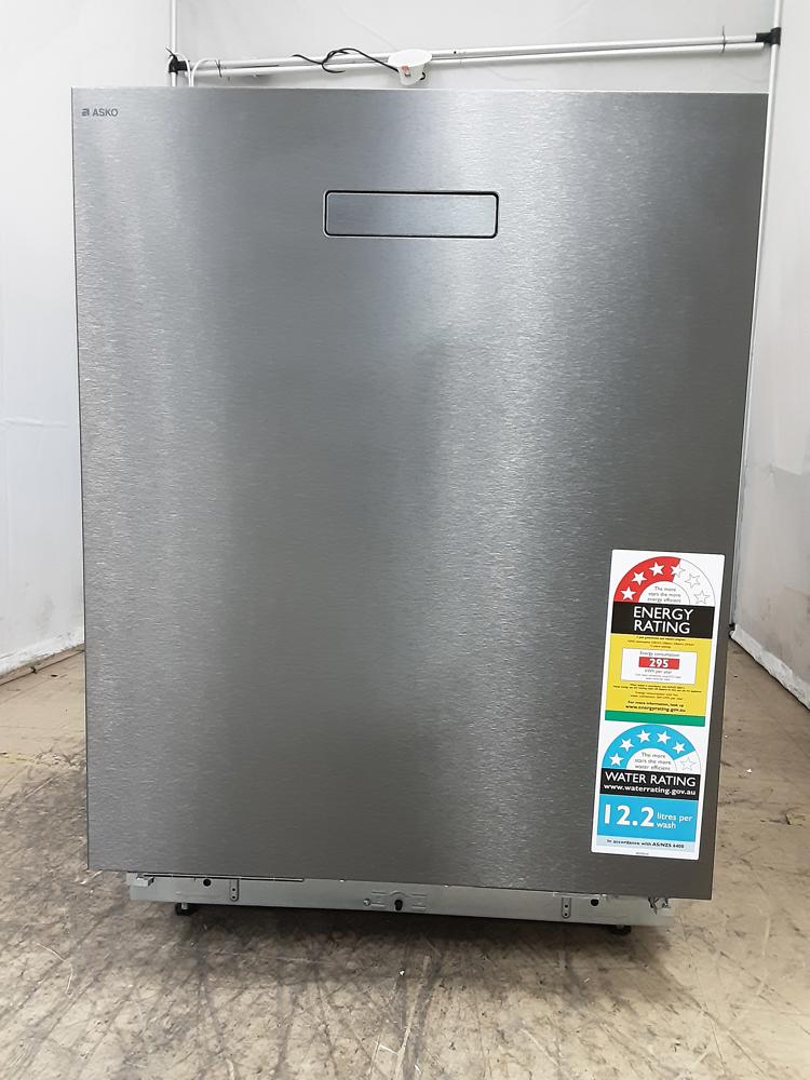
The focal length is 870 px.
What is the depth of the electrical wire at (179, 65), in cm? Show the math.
Edges: (174, 51), (174, 86)
Actual size ≈ 10.1 cm
Size in the image = 86 − 51 = 35 px
Depth = focal length × actual size ÷ size in the image = 870 × 10.1 ÷ 35 = 251.1 cm
